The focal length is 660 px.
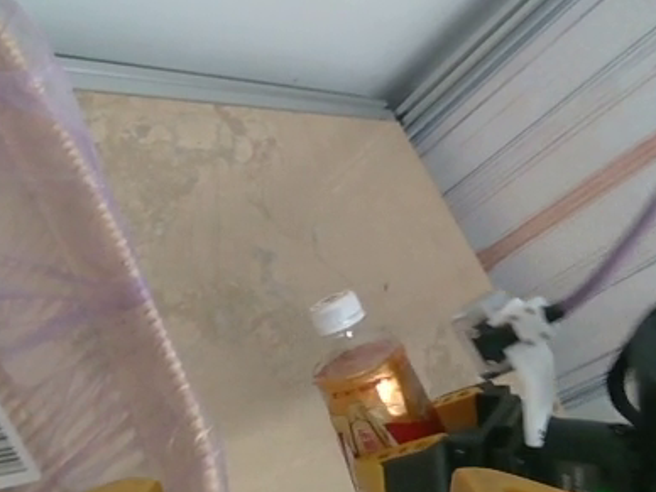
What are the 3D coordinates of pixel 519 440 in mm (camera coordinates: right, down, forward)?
(97, 98, 335)

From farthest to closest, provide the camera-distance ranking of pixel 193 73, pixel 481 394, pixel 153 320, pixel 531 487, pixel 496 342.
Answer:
pixel 193 73
pixel 481 394
pixel 496 342
pixel 153 320
pixel 531 487

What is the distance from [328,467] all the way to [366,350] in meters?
0.200

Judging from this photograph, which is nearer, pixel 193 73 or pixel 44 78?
pixel 44 78

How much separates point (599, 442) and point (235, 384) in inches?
11.83

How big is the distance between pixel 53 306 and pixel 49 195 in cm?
3.1

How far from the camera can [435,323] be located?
770mm

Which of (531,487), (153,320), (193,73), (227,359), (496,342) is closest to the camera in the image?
(531,487)

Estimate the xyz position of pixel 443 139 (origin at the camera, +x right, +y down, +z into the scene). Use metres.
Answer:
(0.175, -0.162, 1.018)

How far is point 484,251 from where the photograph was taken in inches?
38.75

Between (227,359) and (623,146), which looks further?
(623,146)

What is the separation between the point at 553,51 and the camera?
2.938ft

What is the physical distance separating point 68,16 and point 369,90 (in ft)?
1.686

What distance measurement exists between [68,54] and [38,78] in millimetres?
555

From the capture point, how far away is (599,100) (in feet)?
2.832

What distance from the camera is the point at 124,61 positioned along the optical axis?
0.741 meters

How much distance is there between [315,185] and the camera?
768 mm

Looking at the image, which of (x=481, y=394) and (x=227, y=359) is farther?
(x=227, y=359)

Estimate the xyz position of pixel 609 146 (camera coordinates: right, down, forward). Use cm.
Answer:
(35.9, -12.7, 85.9)

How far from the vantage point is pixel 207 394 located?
1.711 feet

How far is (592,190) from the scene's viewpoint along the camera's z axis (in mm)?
877

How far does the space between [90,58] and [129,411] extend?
63.6 centimetres

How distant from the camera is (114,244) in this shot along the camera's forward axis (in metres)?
0.166
